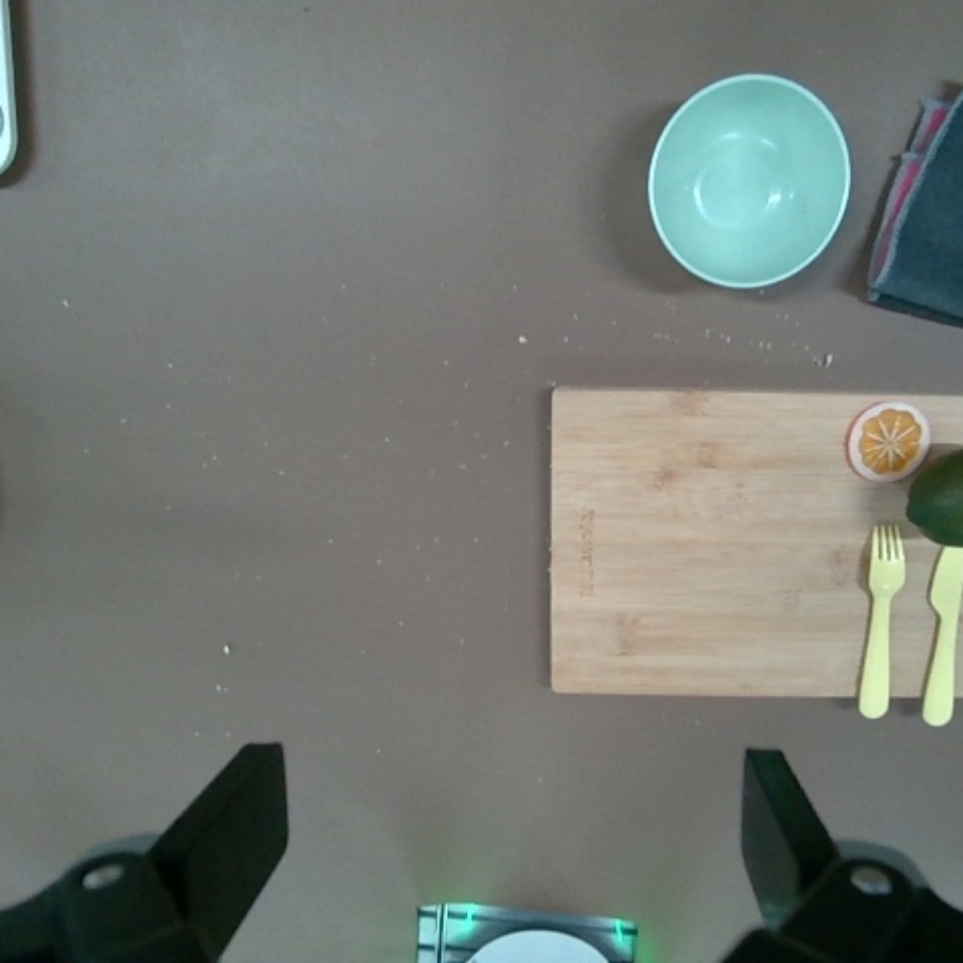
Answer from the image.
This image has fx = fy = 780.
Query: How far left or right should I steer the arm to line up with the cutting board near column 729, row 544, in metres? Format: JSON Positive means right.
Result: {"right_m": 0.129}
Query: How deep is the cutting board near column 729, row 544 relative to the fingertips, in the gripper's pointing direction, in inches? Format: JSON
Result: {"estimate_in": 15.8}
